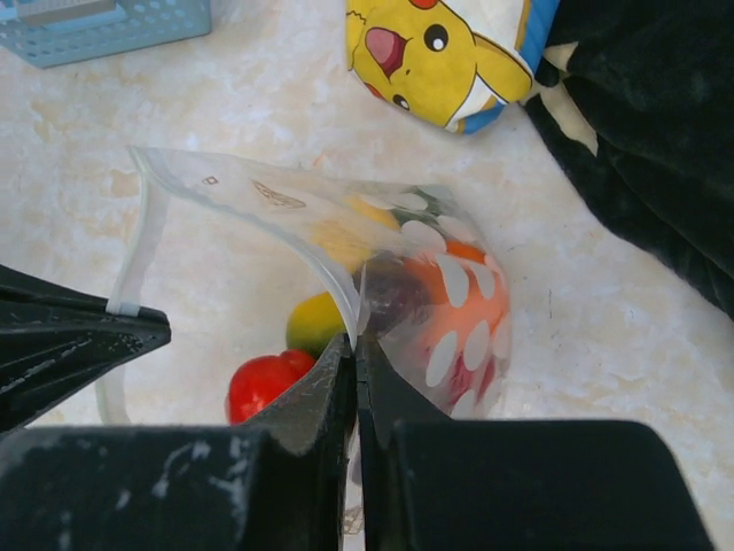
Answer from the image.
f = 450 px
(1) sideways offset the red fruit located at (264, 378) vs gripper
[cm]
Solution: From here, 5.0 centimeters left.
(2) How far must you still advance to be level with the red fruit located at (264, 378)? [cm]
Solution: 3.1 centimeters ahead.
